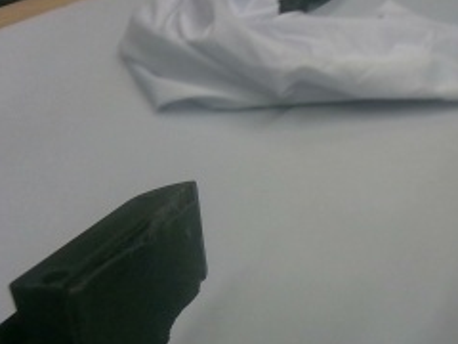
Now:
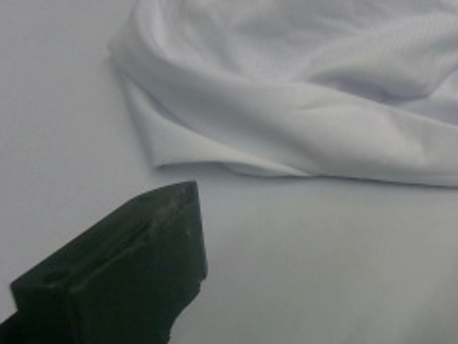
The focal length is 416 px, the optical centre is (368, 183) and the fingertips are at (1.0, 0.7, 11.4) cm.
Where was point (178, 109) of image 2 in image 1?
[170, 73]
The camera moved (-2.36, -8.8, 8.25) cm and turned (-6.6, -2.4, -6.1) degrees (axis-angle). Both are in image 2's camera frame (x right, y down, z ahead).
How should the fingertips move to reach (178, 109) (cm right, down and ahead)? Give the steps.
In image 1: (170, 73)
Lens distortion: small
Corrected for the turn = (170, 73) rotated by (6.6, 2.4, 6.1) degrees = (199, 2)
Disparity in y = 2 - 109 = -107 px
Pixels from centre = 2 - 183 = -181 px
Depth = (focal length * move down - pixels from centre * move ahead) / disparity = (416 * (-8.8) - (-181) * 8.25) / (-107) = (-3660.8 - (-1493.25)) / (-107) = -2167.55 / (-107) = 20.3 cm
Right of the camera = (x - centre x) * depth / focal length = (178 - 368) * 20.3 / 416 = -9.3 cm
Down from the camera = (y - centre y) * depth / focal length = (109 - 183) * 20.3 / 416 = -3.6 cm
Offset = (right, down, depth) - fingertips = (-9.3, -3.6, 20.3) - (1.0, 0.7, 11.4) = (-10.3, -4.3, 8.9) cm
Would the fingertips close on that exact spot? no
